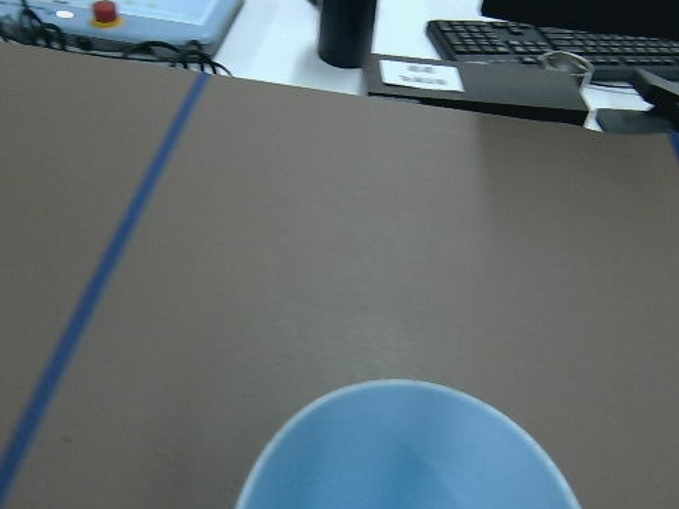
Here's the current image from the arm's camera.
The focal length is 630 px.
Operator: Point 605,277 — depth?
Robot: It's roughly 41.1 centimetres from the lens.
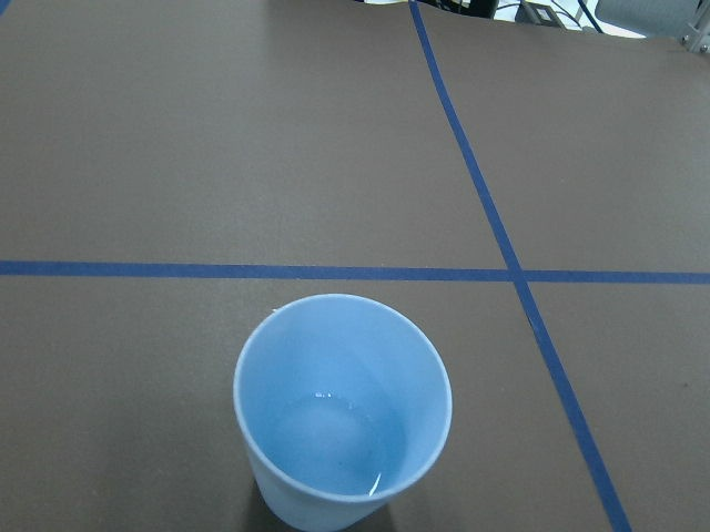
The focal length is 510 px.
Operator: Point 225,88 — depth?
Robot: It's roughly 42.4 centimetres from the lens.
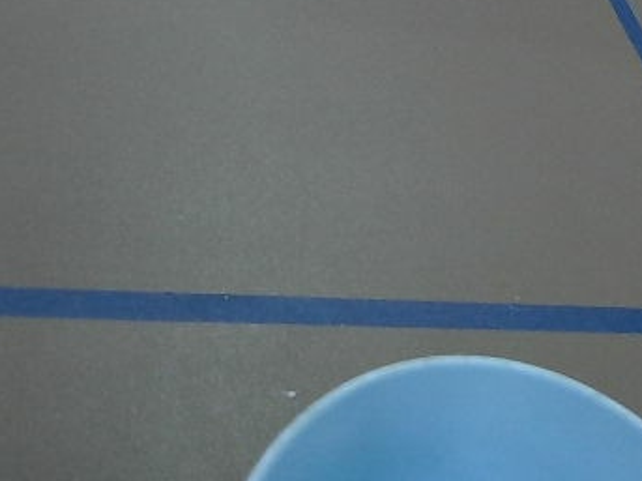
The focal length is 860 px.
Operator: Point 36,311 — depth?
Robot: It's roughly 24.2 centimetres from the lens.
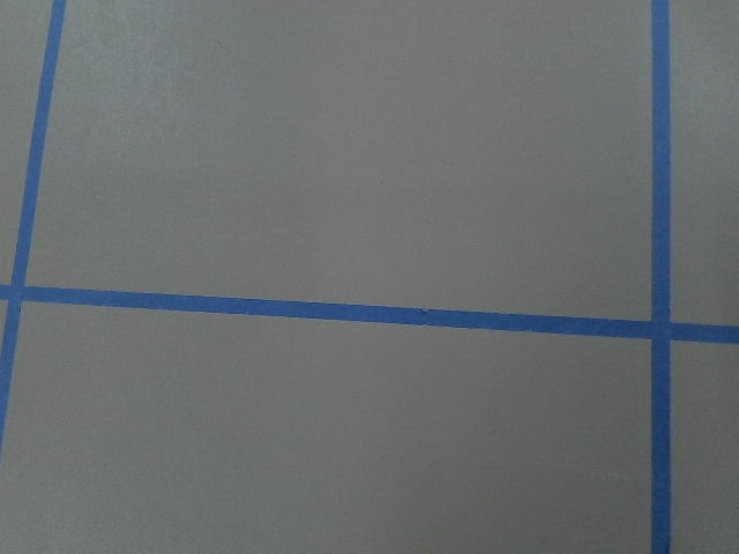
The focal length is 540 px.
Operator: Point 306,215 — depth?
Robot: It's roughly 33.4 centimetres from the lens.
